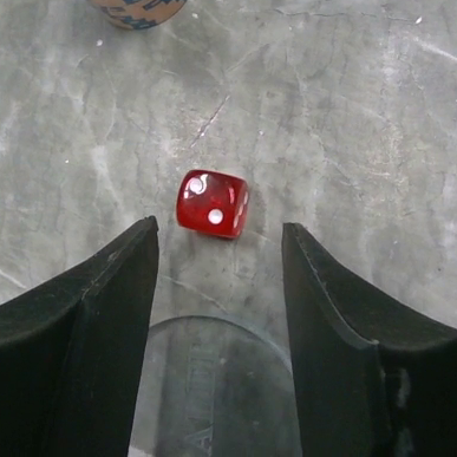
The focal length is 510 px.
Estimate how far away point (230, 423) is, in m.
0.15
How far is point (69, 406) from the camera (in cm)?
7.5
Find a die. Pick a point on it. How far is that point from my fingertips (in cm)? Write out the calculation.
Where the fingertips would meet: at (217, 235), depth ≈ 14.9 cm
Die: at (211, 203), depth ≈ 14.7 cm
Ahead = object depth - fingertip depth = 14.7 - 14.9 = -0.2 cm
Right of the fingertips ≈ -0.1 cm
Down from the fingertips ≈ -0.9 cm
Total distance = sqrt(ahead^2 + right^2 + down^2) = sqrt((-0.2)^2 + (-0.1)^2 + (-0.9)^2) = 0.9 cm
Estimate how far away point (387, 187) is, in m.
0.15
